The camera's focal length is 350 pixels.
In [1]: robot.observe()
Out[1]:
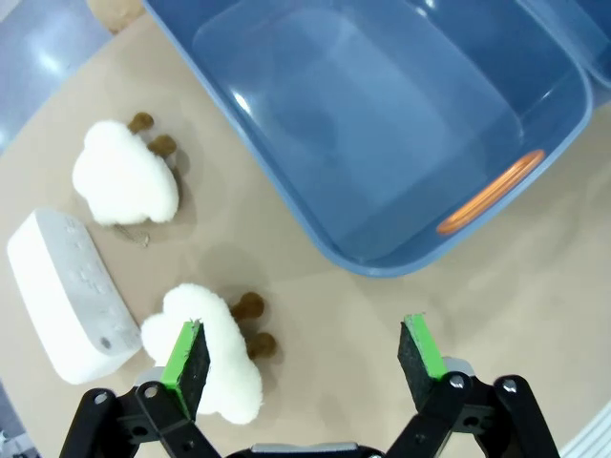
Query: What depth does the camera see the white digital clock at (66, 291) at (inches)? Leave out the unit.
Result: 7.8
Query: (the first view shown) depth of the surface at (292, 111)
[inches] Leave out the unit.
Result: 10.3
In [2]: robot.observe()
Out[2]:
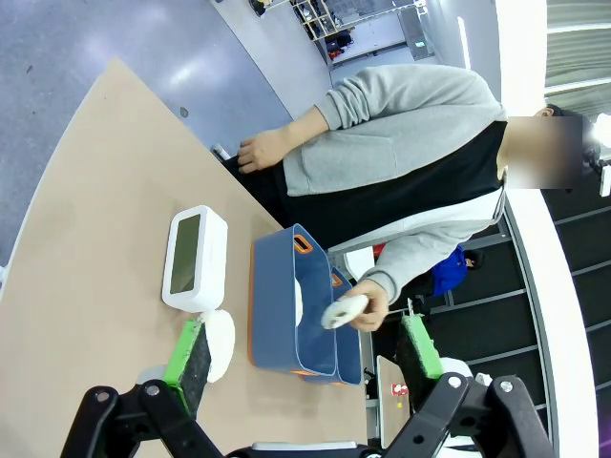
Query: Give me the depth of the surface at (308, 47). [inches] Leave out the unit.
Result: 188.4
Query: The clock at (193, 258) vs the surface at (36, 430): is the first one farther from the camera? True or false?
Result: true
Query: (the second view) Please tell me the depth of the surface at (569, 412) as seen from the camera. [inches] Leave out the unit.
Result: 116.3
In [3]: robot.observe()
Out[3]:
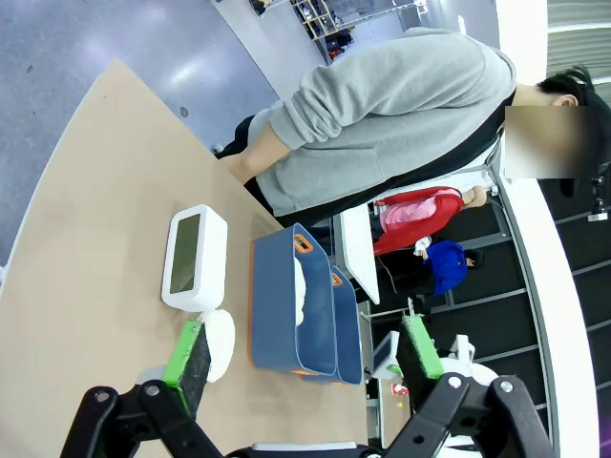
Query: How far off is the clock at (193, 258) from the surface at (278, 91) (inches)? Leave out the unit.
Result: 132.4
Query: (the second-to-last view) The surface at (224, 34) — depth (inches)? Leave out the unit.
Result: 101.5
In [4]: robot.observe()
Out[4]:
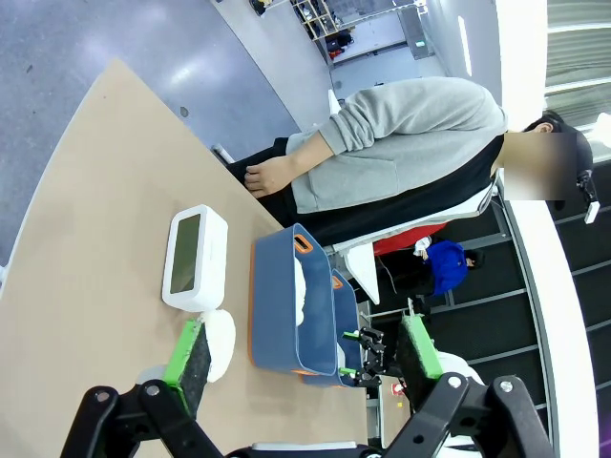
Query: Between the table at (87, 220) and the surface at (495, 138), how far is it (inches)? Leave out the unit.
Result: 33.7
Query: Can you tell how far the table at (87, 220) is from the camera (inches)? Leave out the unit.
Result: 13.1
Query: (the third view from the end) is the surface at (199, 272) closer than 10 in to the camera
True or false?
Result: false
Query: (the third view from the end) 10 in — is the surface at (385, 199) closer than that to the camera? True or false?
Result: false
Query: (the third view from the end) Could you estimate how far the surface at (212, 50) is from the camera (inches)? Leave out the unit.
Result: 92.2
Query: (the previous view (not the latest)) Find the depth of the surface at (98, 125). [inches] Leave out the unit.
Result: 14.3
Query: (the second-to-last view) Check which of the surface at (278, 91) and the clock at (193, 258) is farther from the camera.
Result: surface at (278, 91)
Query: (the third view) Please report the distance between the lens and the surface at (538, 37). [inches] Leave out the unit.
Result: 96.7
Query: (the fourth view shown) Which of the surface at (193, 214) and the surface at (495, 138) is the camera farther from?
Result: surface at (495, 138)
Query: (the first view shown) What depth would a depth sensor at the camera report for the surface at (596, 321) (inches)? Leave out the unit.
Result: 8.7
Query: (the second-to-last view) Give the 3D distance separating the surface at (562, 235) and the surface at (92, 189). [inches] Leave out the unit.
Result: 208.5
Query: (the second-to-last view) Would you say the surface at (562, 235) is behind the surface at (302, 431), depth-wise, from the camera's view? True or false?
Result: true
